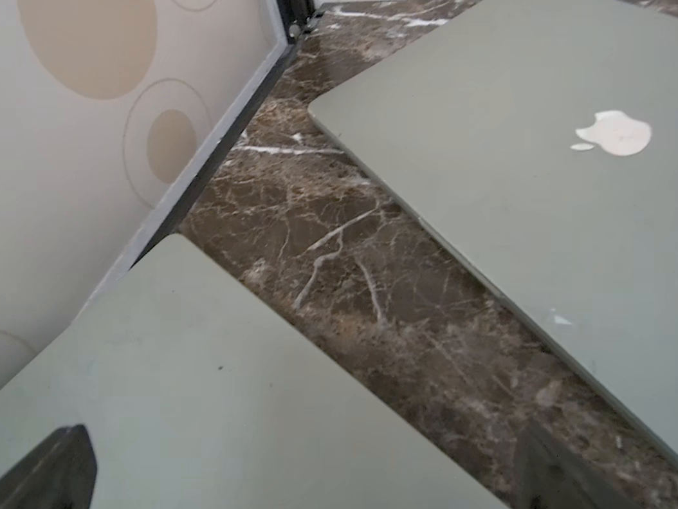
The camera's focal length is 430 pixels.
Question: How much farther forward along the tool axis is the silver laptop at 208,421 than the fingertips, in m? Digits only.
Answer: 0.061

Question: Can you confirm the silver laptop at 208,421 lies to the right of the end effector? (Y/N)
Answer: N

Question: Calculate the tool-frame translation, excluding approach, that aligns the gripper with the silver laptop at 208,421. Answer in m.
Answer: left: 0.037 / down: 0.069

